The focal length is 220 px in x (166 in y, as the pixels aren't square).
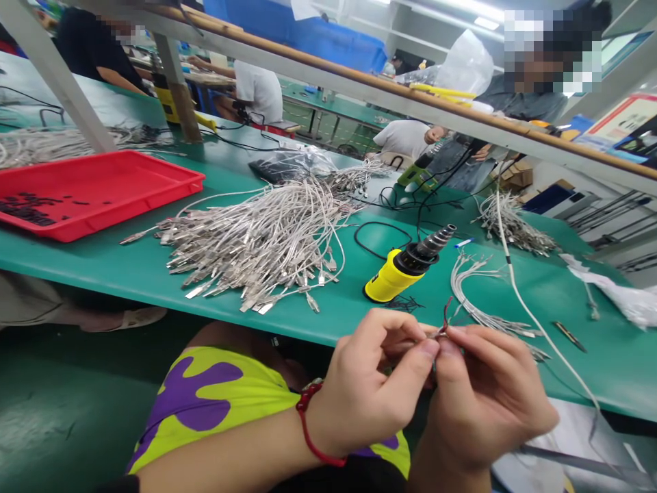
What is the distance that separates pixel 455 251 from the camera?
726 millimetres

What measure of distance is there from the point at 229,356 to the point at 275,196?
513mm

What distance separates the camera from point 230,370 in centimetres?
46.4

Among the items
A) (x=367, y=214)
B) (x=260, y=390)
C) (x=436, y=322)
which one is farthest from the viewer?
(x=367, y=214)

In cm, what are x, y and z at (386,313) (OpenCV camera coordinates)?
(4.5, 6.7, 16.1)

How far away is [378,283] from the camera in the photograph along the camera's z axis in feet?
1.476

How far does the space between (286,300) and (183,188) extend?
497 millimetres

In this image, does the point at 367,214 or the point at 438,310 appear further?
the point at 367,214

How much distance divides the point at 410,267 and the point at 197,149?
1021mm

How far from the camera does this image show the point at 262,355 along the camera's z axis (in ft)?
2.078

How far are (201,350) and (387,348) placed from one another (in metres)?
0.516

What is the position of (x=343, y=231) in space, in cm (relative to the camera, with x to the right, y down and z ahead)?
(5.2, -6.3, 67.7)

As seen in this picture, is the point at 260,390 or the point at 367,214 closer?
the point at 260,390

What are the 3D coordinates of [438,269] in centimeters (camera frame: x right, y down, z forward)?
(35.1, 9.5, 64.6)

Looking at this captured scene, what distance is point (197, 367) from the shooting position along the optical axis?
1.547ft

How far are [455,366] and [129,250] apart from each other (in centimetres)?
63.2

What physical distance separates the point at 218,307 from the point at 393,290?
34.5 centimetres

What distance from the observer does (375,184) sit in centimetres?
102.6

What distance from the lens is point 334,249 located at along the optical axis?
60.0 cm

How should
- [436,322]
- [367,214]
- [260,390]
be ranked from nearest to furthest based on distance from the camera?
[260,390], [436,322], [367,214]

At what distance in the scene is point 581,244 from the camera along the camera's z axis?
1088mm

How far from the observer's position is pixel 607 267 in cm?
88.4

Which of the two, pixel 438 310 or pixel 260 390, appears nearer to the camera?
pixel 260 390
